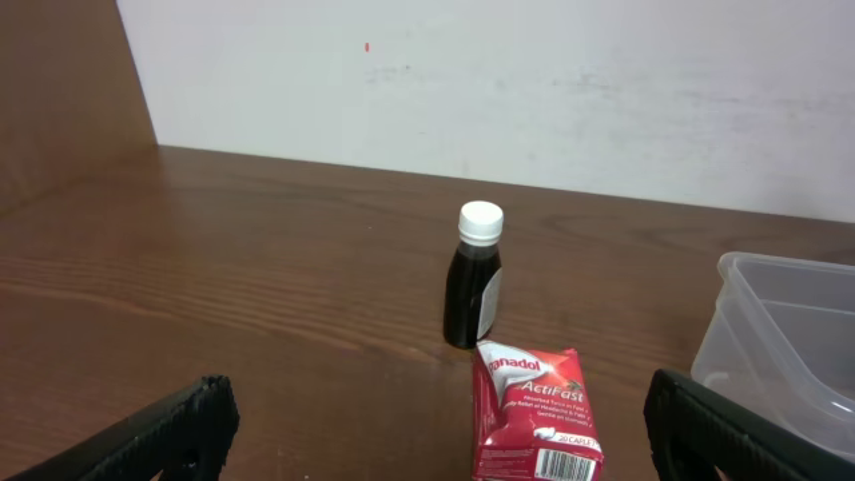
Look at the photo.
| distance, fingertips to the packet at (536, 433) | 7in |
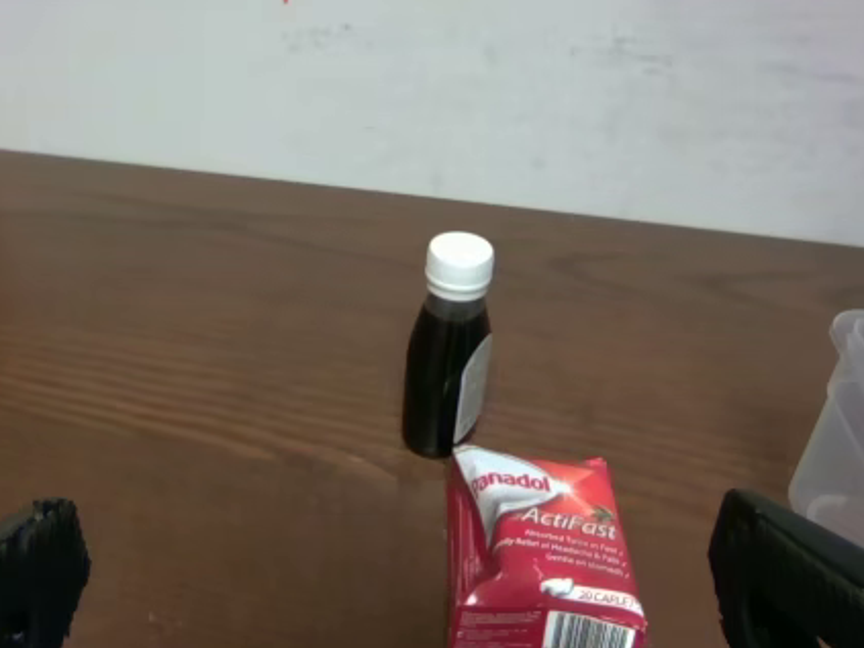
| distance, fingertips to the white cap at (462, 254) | 8in |
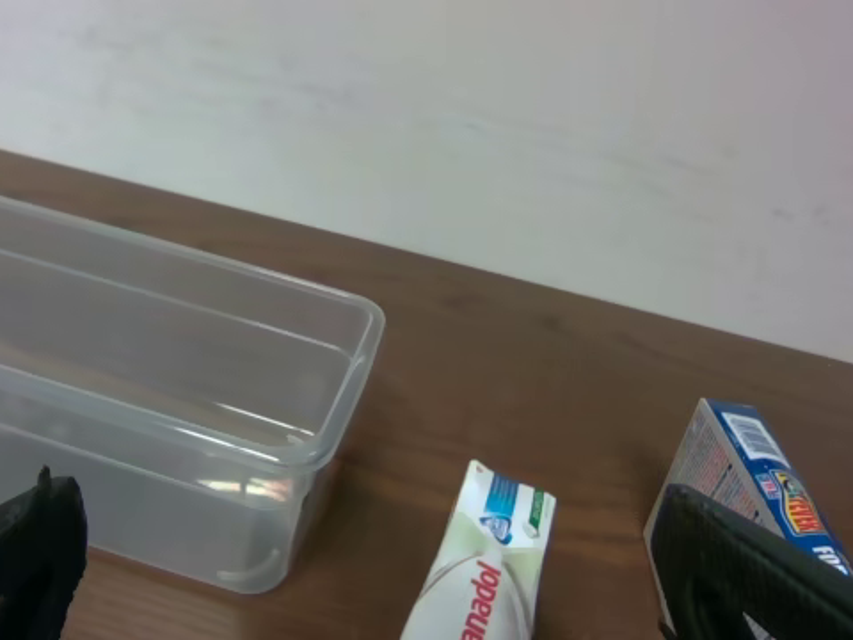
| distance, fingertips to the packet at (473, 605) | 7in |
